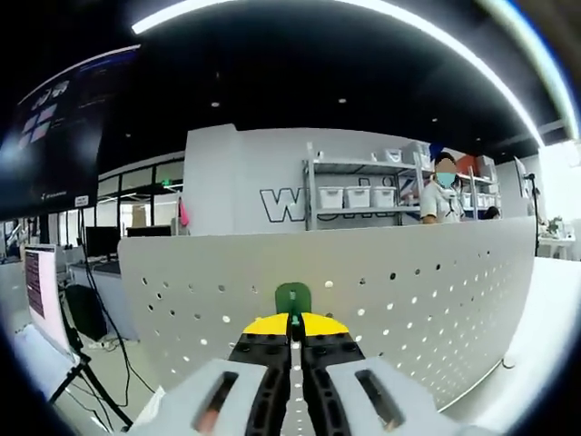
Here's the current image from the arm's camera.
**Question:** Measure the straight-line distance from the green hook @ (292, 297) to the white perforated mounting plate @ (408, 291).
**Answer:** around 0.096 meters

**Question:** Find the distance between the white perforated mounting plate @ (408, 291) and the camera.
**Answer:** around 0.130 meters

**Question:** Compare the depth of the green hook @ (292, 297) and pixel (317, 129). Which is farther?
**Answer:** pixel (317, 129)

**Question:** I want the one farther from the camera, pixel (256, 205) or pixel (241, 350).
**Answer:** pixel (256, 205)

